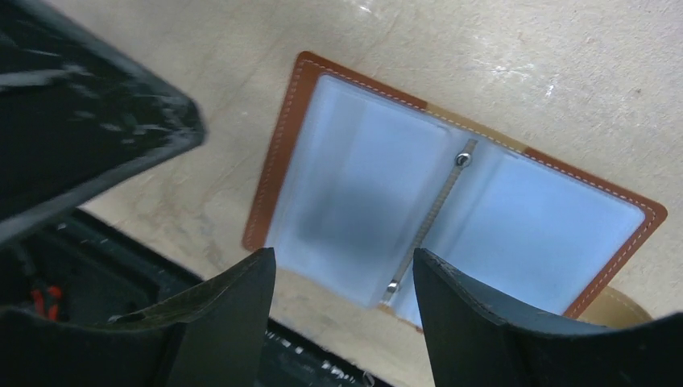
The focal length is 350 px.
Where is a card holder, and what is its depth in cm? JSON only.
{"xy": [532, 225], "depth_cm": 14.6}
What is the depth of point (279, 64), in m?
0.152
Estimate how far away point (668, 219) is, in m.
0.140
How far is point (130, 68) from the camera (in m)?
0.081
